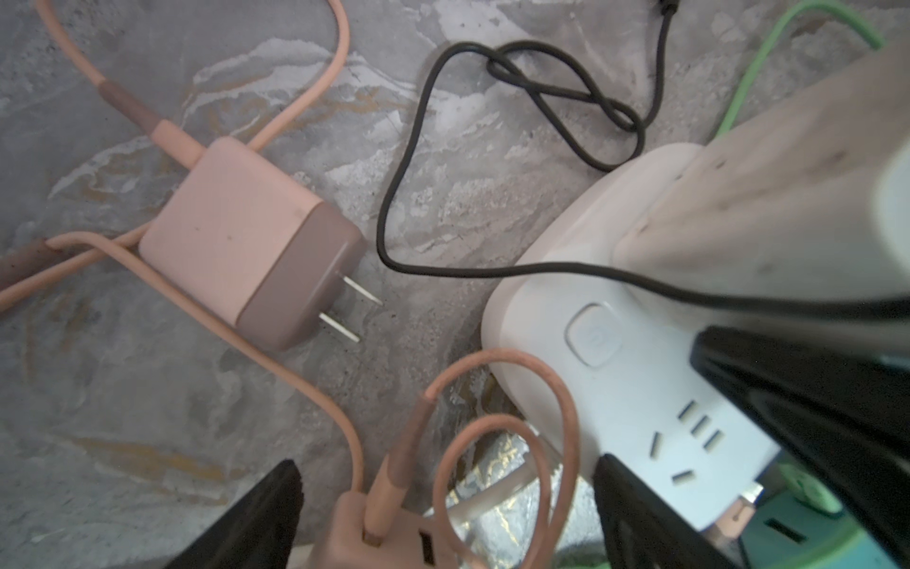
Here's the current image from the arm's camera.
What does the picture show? Pink chargers and cables, a black cable, and a white power strip with outlets lie on a grey marbled surface, with dark gripper parts at the edge.
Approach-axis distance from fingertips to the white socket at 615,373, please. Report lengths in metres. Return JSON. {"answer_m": 0.013}
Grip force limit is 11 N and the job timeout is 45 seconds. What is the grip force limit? The grip force limit is 11 N.
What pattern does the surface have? It has a grey marbled pattern with whitish and brownish streaks.
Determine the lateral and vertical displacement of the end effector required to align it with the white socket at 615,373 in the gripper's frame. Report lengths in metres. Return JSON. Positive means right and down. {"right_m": 0.051, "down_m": -0.024}
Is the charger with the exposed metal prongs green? No, the charger with the exposed prongs is pink.
